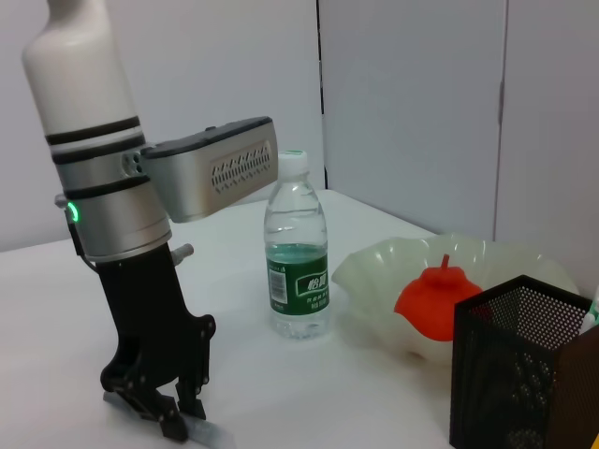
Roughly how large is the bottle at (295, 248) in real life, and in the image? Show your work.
True size: about 17.8 cm
Edge pixels: (291, 150), (300, 337)
Size in pixels = sqrt((300 - 291)^2 + (337 - 150)^2) = 187 px
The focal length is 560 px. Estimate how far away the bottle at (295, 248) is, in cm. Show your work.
Distance = focal length * true size / size in pixels = 560 * 17.8 / 187 = 53.3 cm
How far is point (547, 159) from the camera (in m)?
0.61
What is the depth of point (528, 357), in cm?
32.2
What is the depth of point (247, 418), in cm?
44.3
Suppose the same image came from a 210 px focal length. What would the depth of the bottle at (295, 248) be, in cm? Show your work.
Distance = focal length * true size / size in pixels = 210 * 17.8 / 187 = 20.0 cm
